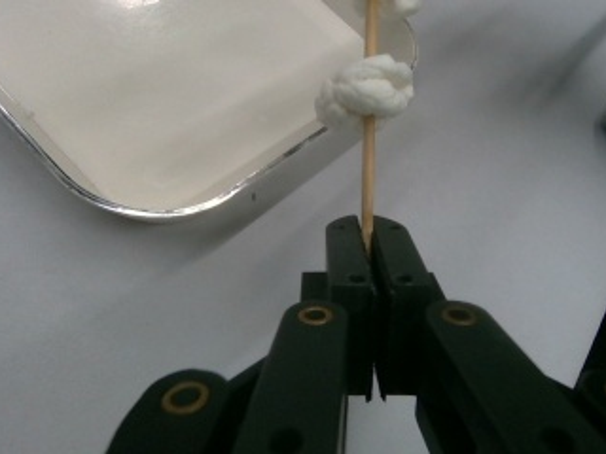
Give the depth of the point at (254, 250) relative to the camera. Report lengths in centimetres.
13.1 cm
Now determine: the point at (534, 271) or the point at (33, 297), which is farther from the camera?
The point at (534, 271)
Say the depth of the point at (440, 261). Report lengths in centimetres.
14.9 cm
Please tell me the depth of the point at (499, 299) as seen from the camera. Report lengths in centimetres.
14.9 cm
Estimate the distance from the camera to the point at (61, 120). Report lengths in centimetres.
13.1 cm
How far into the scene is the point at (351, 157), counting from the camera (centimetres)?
15.9 cm
